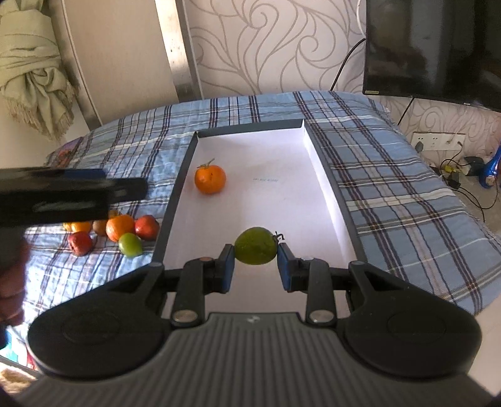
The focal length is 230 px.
> A helper must lay a rope straight from the camera to one object. Which requires the longest rope, the green fruit @ (x=256, y=246) or the tangerine @ (x=209, y=177)?
The tangerine.
> If this photo were flipped left to right, would the red fruit @ (x=147, y=228) appear to the right or left of the green fruit @ (x=256, y=246)?
Right.
> To keep a tool well away from the red fruit @ (x=147, y=228), on which side of the green fruit @ (x=256, y=246) should it wait, left or right in the image?
Right.
> Consider two claims. First: the green fruit @ (x=256, y=246) is farther from the lens than the red fruit @ (x=147, y=228). Second: the red fruit @ (x=147, y=228) is farther from the lens than the green fruit @ (x=256, y=246). Which one is wrong, the first claim or the second claim?
The first claim.
